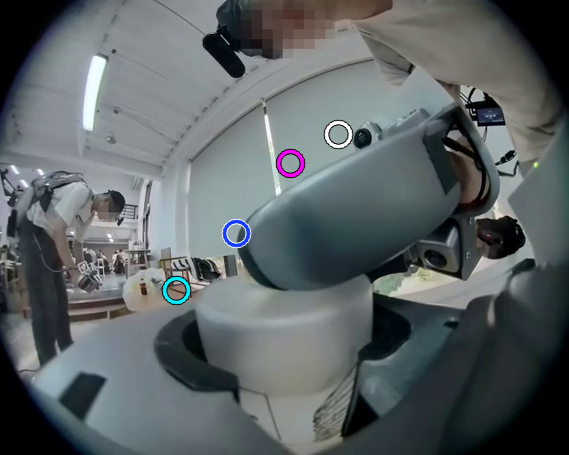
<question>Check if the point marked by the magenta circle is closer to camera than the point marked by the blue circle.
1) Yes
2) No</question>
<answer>1) Yes</answer>
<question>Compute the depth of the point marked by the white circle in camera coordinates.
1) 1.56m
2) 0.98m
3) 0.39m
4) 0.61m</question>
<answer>2) 0.98m</answer>
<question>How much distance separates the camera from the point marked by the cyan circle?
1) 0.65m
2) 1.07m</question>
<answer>2) 1.07m</answer>
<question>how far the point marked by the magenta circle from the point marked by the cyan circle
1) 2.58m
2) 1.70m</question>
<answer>2) 1.70m</answer>
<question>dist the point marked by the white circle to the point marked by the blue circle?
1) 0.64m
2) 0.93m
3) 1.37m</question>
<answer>3) 1.37m</answer>
